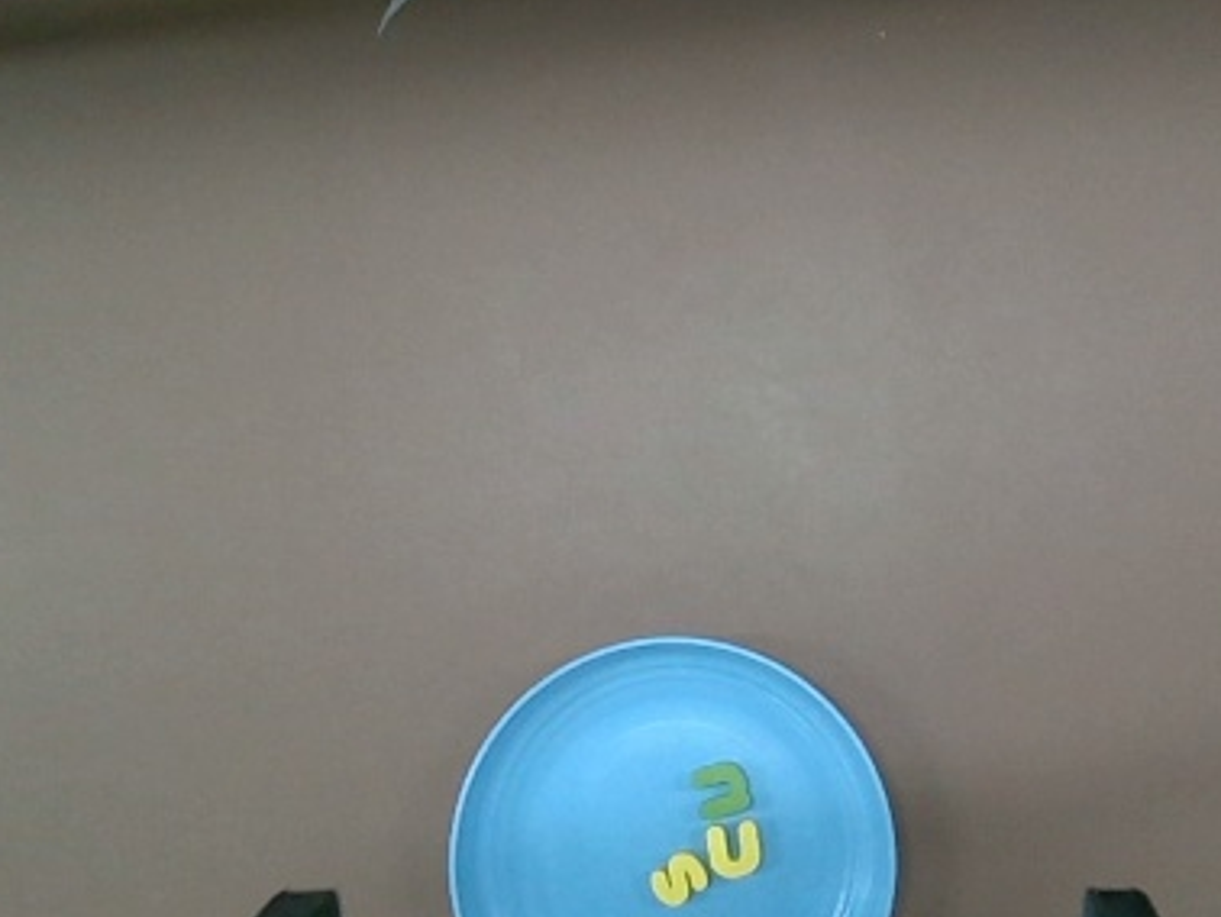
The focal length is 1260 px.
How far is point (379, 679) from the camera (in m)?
0.590
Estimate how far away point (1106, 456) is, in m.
0.597
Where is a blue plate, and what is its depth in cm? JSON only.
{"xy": [673, 857], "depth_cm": 57.0}
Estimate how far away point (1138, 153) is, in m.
0.613
